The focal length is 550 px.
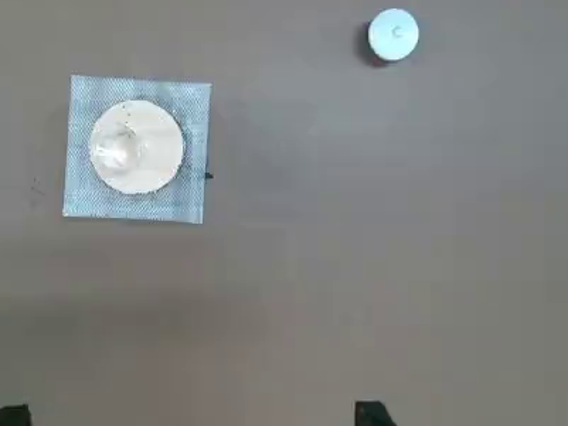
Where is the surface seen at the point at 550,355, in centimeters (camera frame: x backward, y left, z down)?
(-66.3, -30.6, 16.6)

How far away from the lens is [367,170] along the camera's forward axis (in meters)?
0.627

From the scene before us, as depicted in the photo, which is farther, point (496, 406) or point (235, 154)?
point (496, 406)

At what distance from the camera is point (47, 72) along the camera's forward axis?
0.587 metres

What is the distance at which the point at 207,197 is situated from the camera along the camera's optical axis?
615mm

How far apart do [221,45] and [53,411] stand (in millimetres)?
467

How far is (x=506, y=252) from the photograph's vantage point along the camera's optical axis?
0.648 metres

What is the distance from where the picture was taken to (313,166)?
621 mm

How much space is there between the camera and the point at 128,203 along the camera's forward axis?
485 mm

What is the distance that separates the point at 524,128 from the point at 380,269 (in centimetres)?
22.4

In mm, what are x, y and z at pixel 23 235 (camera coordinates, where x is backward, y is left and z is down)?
(-601, 298, 26)

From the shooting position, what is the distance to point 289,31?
60.5 cm

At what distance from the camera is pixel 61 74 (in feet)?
1.930

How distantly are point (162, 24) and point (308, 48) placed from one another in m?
0.163
